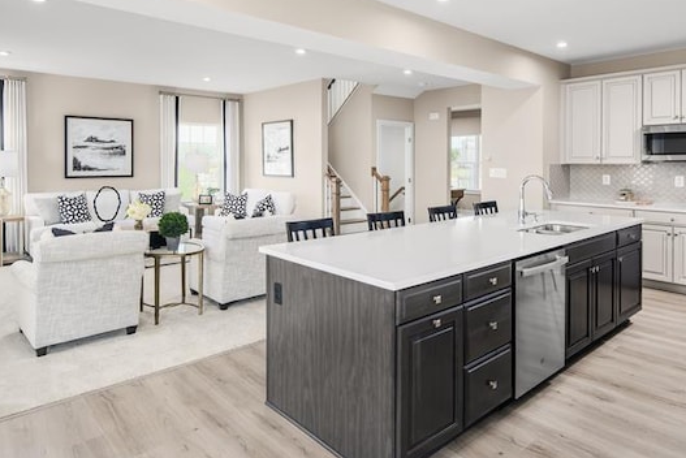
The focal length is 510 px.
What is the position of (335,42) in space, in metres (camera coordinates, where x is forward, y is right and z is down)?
(3.97, -0.06, -1.45)

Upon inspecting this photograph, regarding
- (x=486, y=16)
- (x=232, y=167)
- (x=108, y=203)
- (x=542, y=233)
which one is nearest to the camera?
(x=542, y=233)

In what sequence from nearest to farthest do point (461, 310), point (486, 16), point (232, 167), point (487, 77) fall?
point (461, 310)
point (486, 16)
point (487, 77)
point (232, 167)

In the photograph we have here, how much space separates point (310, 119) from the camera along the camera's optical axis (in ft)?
27.8

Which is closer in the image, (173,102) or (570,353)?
(570,353)

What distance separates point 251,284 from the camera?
5.09 meters

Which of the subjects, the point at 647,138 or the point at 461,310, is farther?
the point at 647,138

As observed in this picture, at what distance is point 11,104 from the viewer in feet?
25.1

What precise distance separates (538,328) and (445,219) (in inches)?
71.2

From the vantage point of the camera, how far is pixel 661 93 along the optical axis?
5.42 metres

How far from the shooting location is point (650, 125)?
5554 millimetres

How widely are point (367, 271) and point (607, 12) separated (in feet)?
12.3

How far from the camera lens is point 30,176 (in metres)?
7.94

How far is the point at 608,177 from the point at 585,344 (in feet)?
11.7

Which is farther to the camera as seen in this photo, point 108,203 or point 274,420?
point 108,203

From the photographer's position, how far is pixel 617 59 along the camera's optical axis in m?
6.09

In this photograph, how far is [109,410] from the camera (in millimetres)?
2910

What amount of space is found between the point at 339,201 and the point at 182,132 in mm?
3416

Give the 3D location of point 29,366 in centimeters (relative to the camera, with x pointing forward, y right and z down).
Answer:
(358, -217, 95)

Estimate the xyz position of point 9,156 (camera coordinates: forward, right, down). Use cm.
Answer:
(718, -459, -99)

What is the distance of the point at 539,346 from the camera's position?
2.97 meters

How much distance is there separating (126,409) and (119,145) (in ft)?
22.1

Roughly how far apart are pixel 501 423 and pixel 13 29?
19.6 ft
